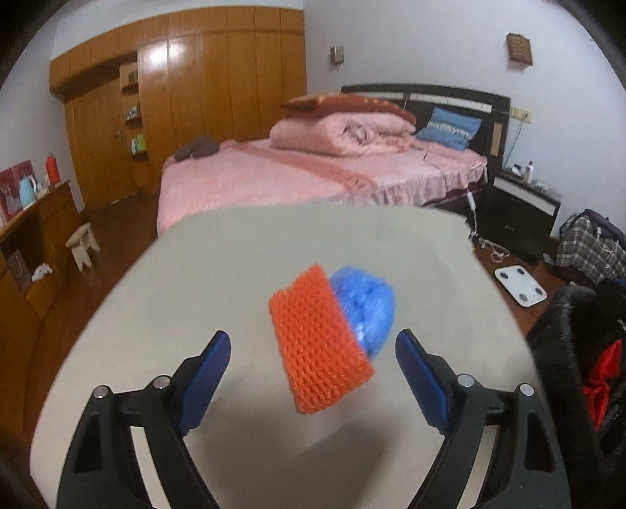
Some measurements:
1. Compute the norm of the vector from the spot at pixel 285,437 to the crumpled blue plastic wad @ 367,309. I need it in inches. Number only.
4.8
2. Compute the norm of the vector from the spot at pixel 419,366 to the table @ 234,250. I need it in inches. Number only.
11.9
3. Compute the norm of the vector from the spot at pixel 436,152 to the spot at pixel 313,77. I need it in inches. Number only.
94.0
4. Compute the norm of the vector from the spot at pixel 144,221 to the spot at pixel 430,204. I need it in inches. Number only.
90.6
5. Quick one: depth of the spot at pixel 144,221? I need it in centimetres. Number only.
182.1
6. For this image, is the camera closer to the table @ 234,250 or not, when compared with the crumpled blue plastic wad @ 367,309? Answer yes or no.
no
